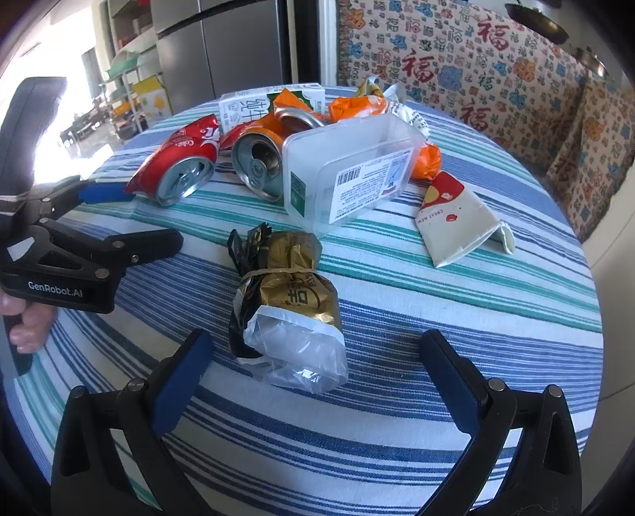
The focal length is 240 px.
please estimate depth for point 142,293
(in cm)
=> Roughly 12.1 centimetres.
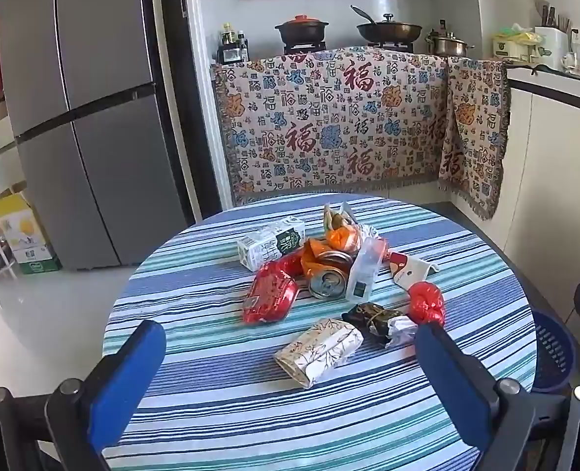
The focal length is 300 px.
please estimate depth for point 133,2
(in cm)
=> Roughly 74.2 centimetres.
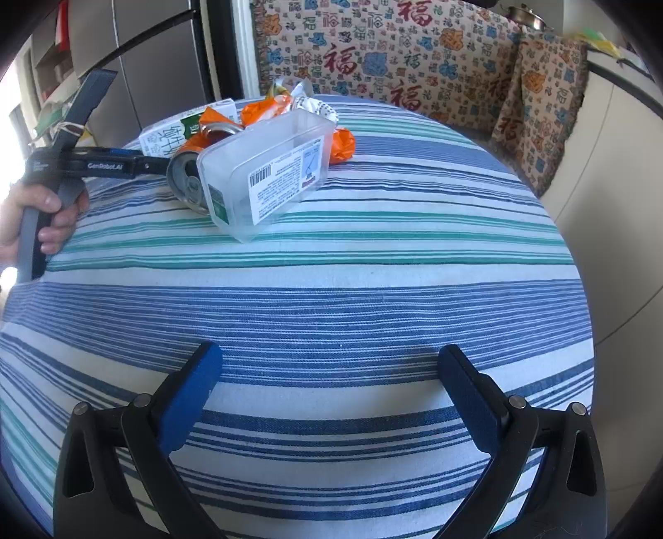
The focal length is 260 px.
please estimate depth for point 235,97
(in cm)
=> Roughly 69.3 centimetres.
